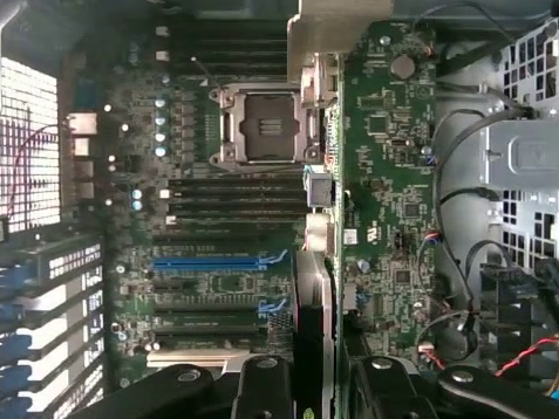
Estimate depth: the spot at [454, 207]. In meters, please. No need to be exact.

0.41 meters

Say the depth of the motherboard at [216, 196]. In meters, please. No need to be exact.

0.40 meters

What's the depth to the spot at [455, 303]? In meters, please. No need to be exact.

0.41 meters

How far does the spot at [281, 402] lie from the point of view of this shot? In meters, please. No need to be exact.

0.09 meters

